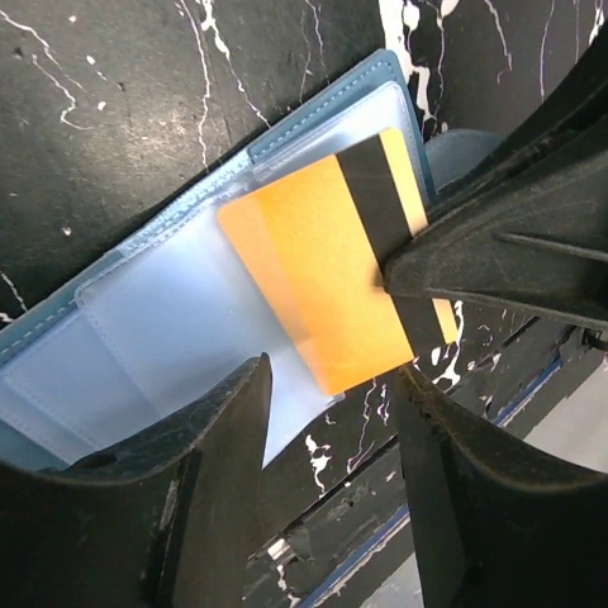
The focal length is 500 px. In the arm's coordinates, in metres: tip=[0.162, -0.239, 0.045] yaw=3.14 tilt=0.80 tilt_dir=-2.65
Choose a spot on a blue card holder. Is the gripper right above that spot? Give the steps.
Blue card holder: at (138, 335)
Spot straight below the gripper: (293, 345)
Error right in the picture ≈ -0.043 m
Error up in the picture ≈ 0.017 m
Picture right, in the arm's axes = (cos(yaw), sin(yaw)) = (cos(3.14), sin(3.14)) = (-1.000, 0.002)
Picture up, in the arm's axes = (-sin(yaw), cos(yaw)) = (-0.002, -1.000)
Move = error right × picture right + error up × picture up = -0.043 × (-1.000, 0.002) + 0.017 × (-0.002, -1.000) = (0.043, -0.017) m
New position = tip + move = (0.162, -0.239) + (0.043, -0.017) = (0.205, -0.256) m
Length of the move = √(0.043² + (-0.017)²) = 0.046 m
Lined up (within 0.02 m)? 0.046 ≥ 0.02, so no
